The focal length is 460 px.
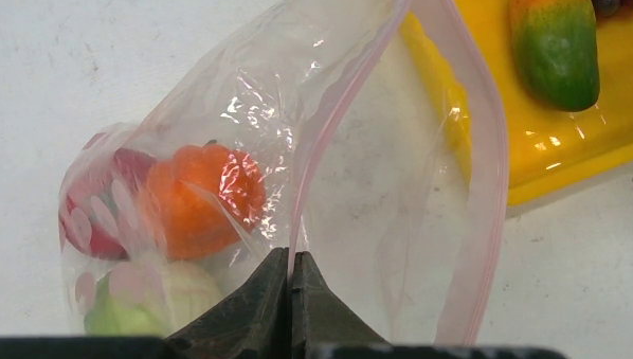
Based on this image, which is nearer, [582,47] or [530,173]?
[582,47]

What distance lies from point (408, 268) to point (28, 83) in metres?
0.356

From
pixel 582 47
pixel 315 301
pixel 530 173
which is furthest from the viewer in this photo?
pixel 530 173

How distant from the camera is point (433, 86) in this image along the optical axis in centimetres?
39.5

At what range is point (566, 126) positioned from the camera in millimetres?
398

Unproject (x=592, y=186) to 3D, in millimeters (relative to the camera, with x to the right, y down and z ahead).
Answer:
(234, 7, 389)

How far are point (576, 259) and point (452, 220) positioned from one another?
0.350 feet

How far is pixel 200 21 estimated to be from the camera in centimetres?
40.9

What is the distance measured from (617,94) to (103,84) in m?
0.446

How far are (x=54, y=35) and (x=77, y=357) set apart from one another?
447 mm

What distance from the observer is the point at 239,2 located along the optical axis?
16.33 inches

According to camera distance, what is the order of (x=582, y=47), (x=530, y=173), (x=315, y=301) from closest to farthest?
(x=315, y=301) < (x=582, y=47) < (x=530, y=173)

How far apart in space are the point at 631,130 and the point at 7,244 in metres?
0.530

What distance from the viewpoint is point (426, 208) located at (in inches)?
14.94

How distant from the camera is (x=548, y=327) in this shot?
36.1 cm

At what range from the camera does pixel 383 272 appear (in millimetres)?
366

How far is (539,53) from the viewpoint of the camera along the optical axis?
365 millimetres

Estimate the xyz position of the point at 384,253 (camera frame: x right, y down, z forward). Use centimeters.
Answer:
(5.5, 6.0, 37.0)

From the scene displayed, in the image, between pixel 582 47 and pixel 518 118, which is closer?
pixel 582 47

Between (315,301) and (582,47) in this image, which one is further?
(582,47)

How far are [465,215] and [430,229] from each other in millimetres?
32

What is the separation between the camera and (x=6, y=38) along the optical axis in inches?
15.65

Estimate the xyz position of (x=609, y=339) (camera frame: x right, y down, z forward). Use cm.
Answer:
(23.5, 12.8, 36.1)
